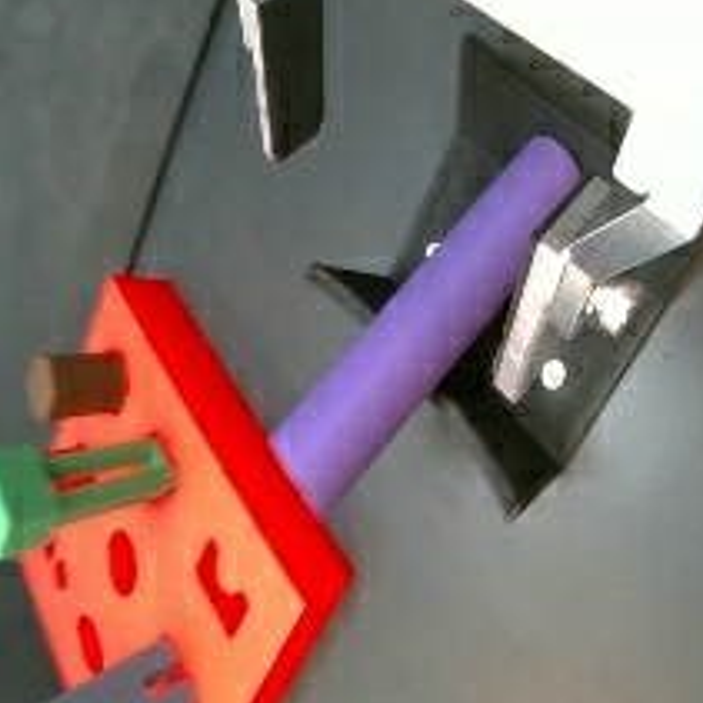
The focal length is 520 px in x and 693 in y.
Pick the nearer of point 308,448 and point 551,128.
Point 308,448
What distance is there between the purple cylinder at 428,311 and the dark fixture at 531,104 (centimeters)?
8.7 centimetres
The dark fixture at 531,104 is how far from the camera (centimeters)?
22.3 centimetres
Next, the distance between point 208,1 and point 308,448. I need it in centimeters.
29.1 centimetres
Taking 40 centimetres as the threshold, is the purple cylinder at 428,311 beyond it from the camera? Write 1 for yes and 0 for no.
0
Give me the depth of point 701,554. I need it in centimeters.
21.9 centimetres
